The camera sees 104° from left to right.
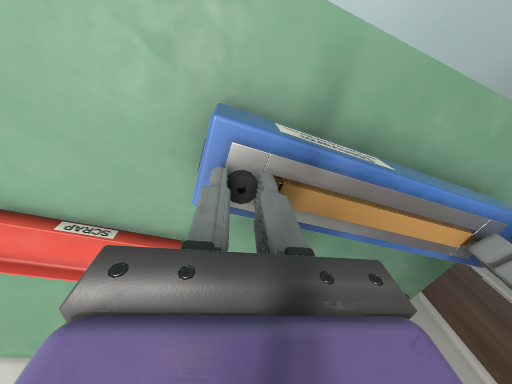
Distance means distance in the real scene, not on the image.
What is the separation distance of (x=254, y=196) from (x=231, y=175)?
23 millimetres

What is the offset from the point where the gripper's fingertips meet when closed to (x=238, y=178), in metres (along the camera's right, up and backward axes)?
(-0.001, 0.005, 0.010)

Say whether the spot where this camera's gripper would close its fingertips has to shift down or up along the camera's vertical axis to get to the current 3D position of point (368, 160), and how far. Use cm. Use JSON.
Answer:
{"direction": "up", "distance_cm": 2.5}

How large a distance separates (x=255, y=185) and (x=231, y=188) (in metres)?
0.02

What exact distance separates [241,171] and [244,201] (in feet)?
0.08

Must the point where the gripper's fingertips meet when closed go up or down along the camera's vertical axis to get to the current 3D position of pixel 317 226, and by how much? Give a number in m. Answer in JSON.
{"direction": "down", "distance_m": 0.039}

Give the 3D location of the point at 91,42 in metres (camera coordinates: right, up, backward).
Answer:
(-0.131, 0.119, -0.160)

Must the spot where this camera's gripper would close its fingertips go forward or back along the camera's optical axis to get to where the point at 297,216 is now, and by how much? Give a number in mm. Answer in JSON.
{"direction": "forward", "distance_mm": 35}

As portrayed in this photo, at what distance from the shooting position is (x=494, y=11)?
84.9 cm

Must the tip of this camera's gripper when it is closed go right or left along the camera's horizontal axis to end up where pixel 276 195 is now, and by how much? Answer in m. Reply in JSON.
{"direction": "right", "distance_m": 0.023}

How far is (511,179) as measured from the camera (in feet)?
0.89

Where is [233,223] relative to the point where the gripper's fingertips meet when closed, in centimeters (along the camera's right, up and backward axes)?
(-1.9, -4.7, -11.7)

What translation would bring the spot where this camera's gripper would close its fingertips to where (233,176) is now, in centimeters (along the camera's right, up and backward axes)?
(-0.5, 0.7, 1.0)

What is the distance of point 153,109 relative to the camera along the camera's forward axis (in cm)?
19.0

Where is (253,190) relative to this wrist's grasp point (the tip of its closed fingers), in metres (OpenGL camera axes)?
(0.009, -0.003, 0.003)

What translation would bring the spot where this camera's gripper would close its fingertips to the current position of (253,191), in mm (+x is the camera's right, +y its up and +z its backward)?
(9, -4, 3)

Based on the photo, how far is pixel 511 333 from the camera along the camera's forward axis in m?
1.00

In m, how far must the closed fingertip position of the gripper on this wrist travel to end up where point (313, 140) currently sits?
0.08

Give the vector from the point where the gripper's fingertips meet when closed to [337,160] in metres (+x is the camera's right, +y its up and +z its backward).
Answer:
(0.079, 0.022, -0.014)

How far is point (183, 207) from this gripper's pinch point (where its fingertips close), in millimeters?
127
